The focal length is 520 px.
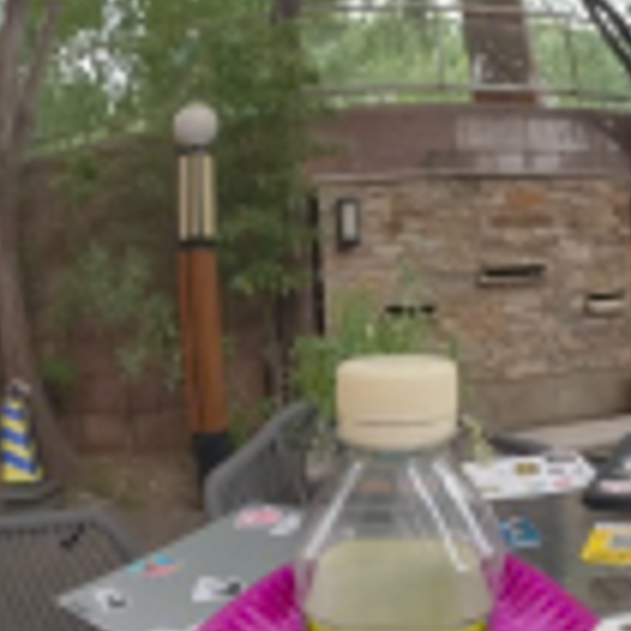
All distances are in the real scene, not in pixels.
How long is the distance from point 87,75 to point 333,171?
1.80m

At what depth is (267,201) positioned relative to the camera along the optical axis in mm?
3109

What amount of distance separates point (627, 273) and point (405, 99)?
2068 mm

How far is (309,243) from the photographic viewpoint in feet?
10.99

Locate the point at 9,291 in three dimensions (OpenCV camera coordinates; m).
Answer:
(-1.923, -0.174, 2.846)

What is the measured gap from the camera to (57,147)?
9.555ft

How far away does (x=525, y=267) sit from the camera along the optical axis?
11.278 ft

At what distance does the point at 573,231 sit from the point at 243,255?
2.29m

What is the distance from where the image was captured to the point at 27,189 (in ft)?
9.59

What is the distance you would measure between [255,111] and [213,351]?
1.41 m

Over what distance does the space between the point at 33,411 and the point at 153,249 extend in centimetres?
127.8

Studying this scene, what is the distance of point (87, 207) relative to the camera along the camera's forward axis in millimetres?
2927

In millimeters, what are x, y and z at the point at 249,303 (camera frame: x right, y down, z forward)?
(-416, -78, 3256)

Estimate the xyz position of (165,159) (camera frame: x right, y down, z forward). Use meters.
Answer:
(-0.894, -0.904, 2.880)

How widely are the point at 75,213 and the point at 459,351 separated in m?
2.68

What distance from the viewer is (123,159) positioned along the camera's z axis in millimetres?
2894

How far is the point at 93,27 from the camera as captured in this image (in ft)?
9.01

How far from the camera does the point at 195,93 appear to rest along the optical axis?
284.2 cm
